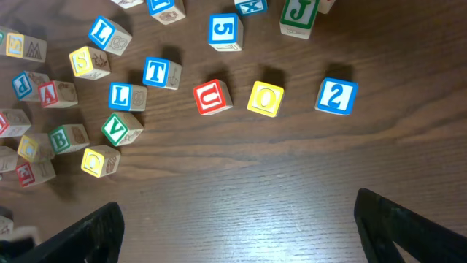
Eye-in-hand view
### Which of these is nearer to the robot's fingertips: the yellow block at (x=266, y=96) or the yellow-topped cube at (x=101, y=157)?
the yellow block

